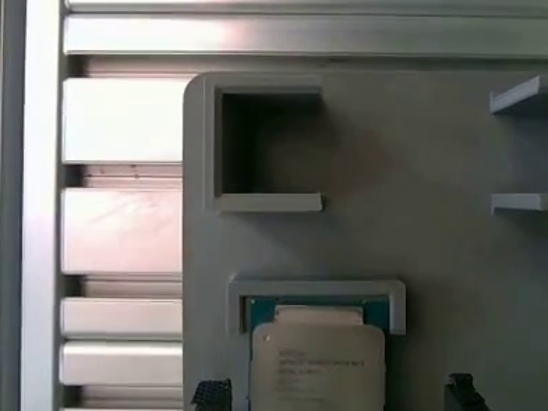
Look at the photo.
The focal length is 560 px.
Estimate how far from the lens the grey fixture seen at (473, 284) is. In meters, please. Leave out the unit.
0.191
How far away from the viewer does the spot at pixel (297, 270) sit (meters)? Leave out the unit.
0.193
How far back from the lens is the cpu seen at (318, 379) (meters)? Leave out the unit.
0.179
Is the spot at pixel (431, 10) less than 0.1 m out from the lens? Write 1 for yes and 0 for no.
0
